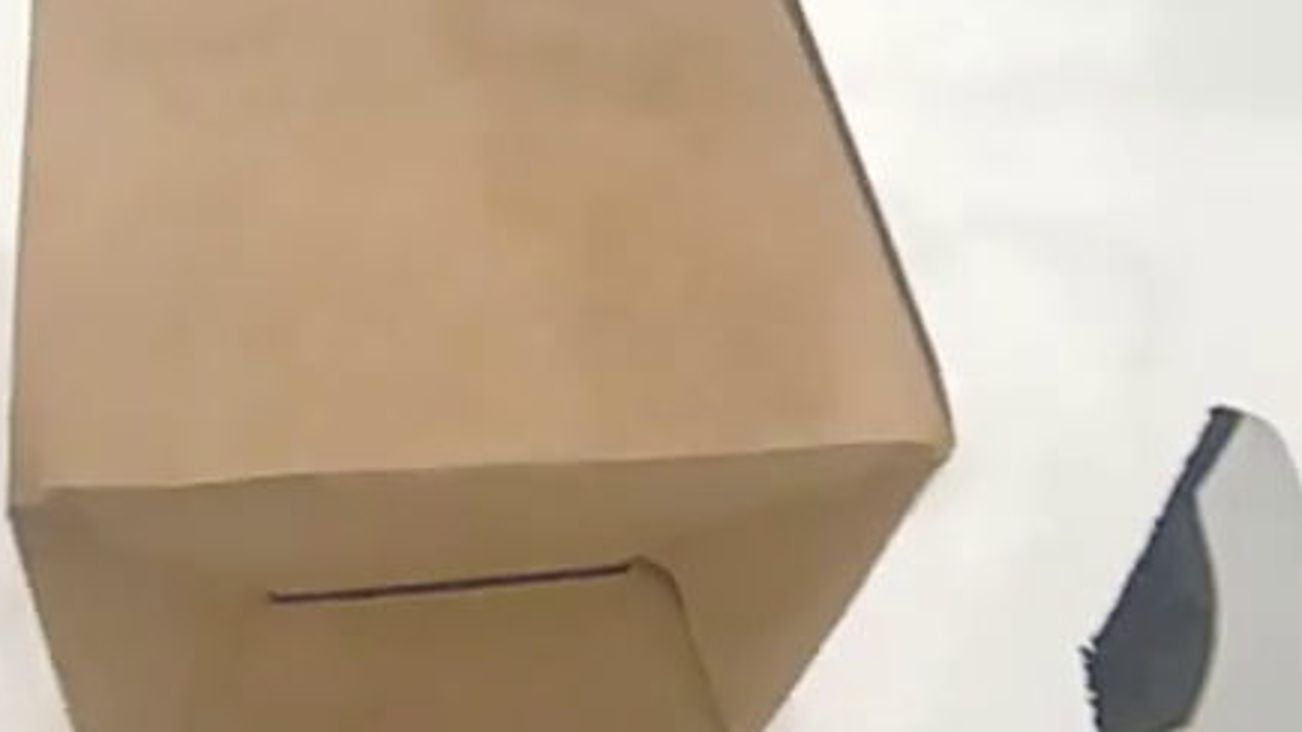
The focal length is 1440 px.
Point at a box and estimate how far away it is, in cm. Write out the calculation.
Position in the image: (472, 361)
Edges: (16, 314), (910, 301)
Apparent span = sqrt((910 - 16)^2 + (314 - 301)^2) = 894 px
Real span: about 7.7 cm
Depth = focal length * real span / apparent span = 1440 * 7.7 / 894 = 12.4 cm
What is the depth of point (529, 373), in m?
0.120
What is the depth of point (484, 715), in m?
0.158
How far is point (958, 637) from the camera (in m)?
0.200
